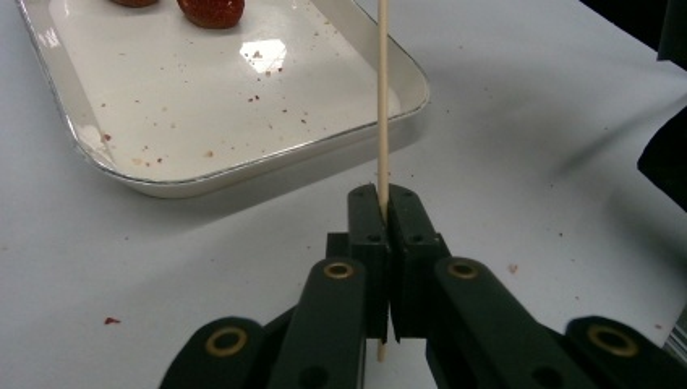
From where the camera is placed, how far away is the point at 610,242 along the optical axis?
0.172 m

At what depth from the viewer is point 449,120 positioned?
19.4cm

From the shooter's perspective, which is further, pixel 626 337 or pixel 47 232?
pixel 47 232

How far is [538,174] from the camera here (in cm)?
18.7

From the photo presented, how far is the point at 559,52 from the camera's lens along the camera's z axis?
287mm

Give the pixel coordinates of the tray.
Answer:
(96, 149)

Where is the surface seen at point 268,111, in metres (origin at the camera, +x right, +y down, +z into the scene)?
(-0.034, -0.037, 0.156)

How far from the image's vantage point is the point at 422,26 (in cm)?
24.8

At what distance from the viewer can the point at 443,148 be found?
0.179 metres

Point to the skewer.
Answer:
(383,98)

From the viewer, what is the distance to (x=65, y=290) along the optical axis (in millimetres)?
99

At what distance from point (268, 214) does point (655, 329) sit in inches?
6.61

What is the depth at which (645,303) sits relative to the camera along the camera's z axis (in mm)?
154

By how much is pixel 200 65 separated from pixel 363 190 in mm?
111

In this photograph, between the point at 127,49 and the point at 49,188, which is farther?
the point at 127,49

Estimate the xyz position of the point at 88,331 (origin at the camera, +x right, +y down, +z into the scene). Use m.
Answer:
(-0.070, 0.037, 0.095)

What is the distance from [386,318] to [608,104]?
273 mm

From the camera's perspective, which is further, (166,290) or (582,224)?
(582,224)

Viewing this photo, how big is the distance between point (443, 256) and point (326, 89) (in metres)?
0.124
